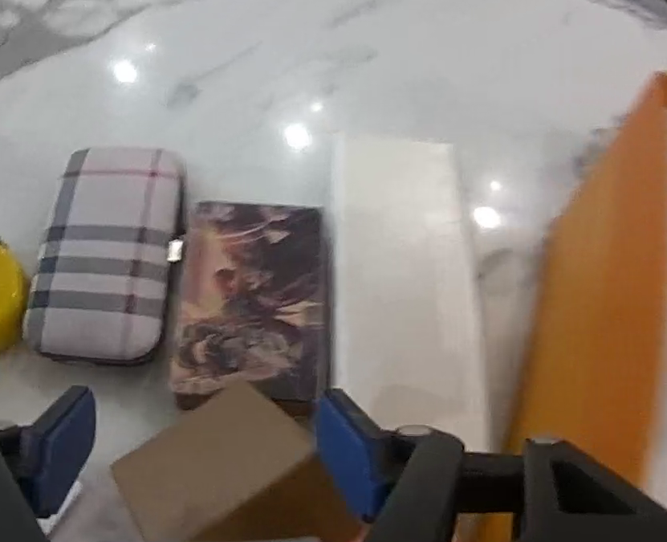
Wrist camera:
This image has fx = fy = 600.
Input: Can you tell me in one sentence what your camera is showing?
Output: Several boxes and a small case lie on a shiny white marbled surface, with blue-tipped gripper fingers at the bottom of the view.
Input: Depth to the dark printed box at (258, 296), please. Reply in plain English.
Output: The dark printed box at (258, 296) sits about 235 millimeters away.
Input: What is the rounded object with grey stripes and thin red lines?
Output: A plaid case
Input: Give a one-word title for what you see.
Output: Tabletop
Input: the depth at the white box at (403, 264)? Reply in plain English.
Output: It's roughly 243 millimeters from the lens.
Input: For the log: distance between the dark printed box at (258, 296) and the white box at (403, 264)? Reply in plain English.
Output: Around 60 millimeters.
Input: What depth would a depth sensor at the camera report for the plaid case at (106, 256)? Reply in plain English.
Output: Roughly 237 millimeters.
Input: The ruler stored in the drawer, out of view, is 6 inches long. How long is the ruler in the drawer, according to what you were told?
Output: 6 inches
